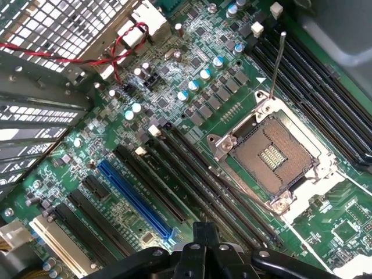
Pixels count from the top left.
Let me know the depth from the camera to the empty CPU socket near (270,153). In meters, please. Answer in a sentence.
In this image, the depth of the empty CPU socket near (270,153) is roughly 0.201 m.
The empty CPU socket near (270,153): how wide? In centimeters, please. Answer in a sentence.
To grasp the empty CPU socket near (270,153), the gripper must open about 8.8 cm.
